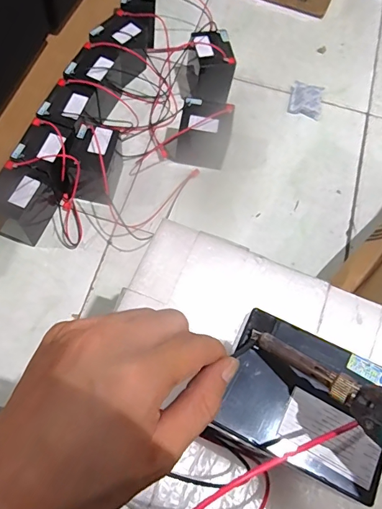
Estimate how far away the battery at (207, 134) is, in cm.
73.1
